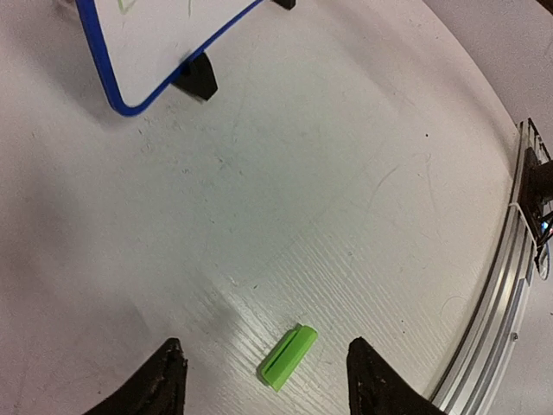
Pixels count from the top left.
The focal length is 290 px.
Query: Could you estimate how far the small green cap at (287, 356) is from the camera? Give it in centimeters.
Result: 15.4 centimeters
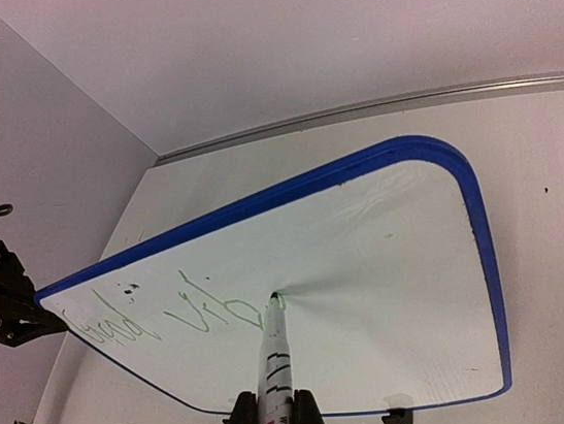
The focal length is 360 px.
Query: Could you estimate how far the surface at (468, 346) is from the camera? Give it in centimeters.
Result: 15.0 centimeters
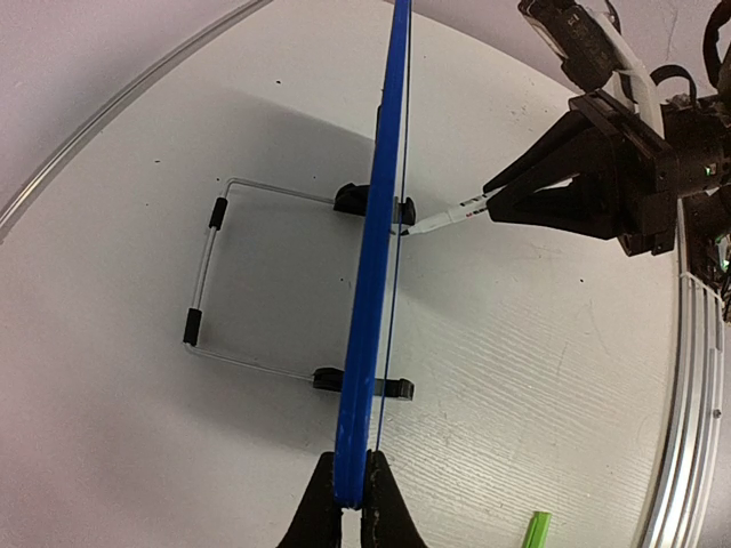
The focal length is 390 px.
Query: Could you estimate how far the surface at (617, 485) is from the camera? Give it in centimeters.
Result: 26.9 centimeters
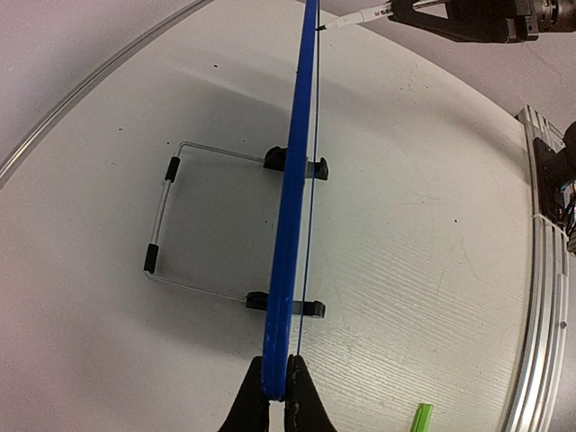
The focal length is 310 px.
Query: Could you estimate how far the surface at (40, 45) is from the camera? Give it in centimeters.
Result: 28.6 centimeters
